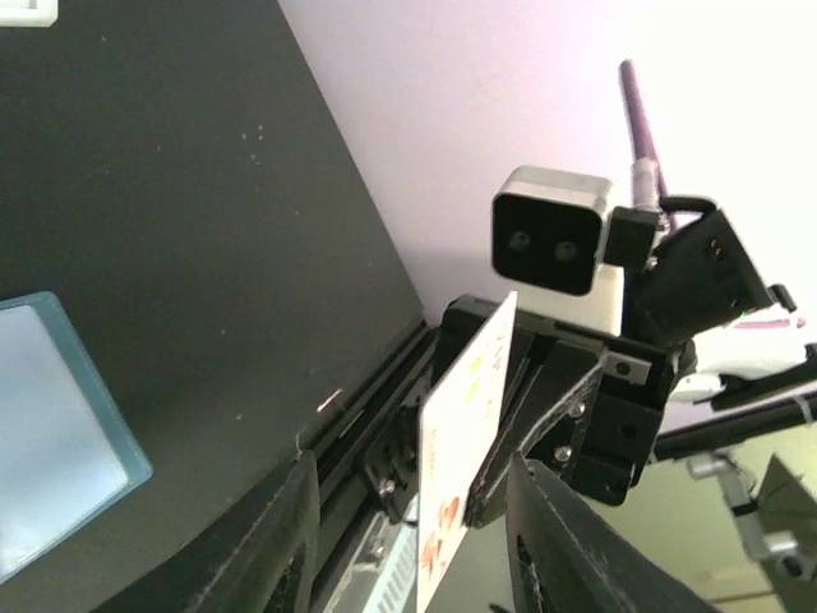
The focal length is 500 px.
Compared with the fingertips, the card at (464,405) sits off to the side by 12 mm right.
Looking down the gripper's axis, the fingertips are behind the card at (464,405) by 24 mm.
